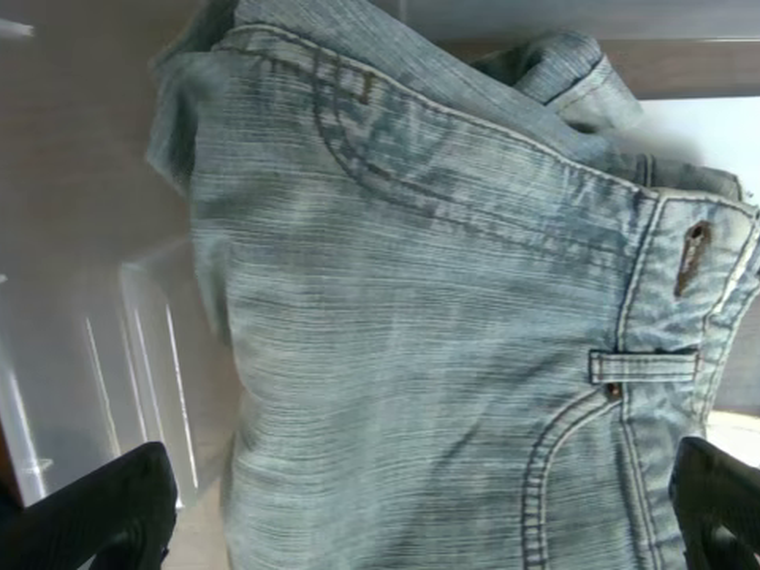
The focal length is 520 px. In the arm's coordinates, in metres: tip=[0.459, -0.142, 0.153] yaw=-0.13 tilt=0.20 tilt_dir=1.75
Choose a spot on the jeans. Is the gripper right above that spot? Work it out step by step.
Jeans: at (480, 277)
Going straight down, the gripper lands at: (441, 309)
Gap right in the picture ≈ 0.014 m
Gap up in the picture ≈ 0.011 m
Picture right, in the arm's axes = (cos(yaw), sin(yaw)) = (cos(-0.13), sin(-0.13)) = (0.992, -0.130)
Picture up, in the arm's axes = (-sin(yaw), cos(yaw)) = (0.130, 0.992)
Move = gap right × picture right + gap up × picture up = 0.014 × (0.992, -0.130) + 0.011 × (0.130, 0.992) = (0.015, 0.009) m
Goal = tip + move = (0.459, -0.142) + (0.015, 0.009) = (0.474, -0.133) m
Length of the move = √(0.015² + 0.009²) = 0.017 m
Lined up (within 0.02 m)? 0.017 < 0.02, so yes
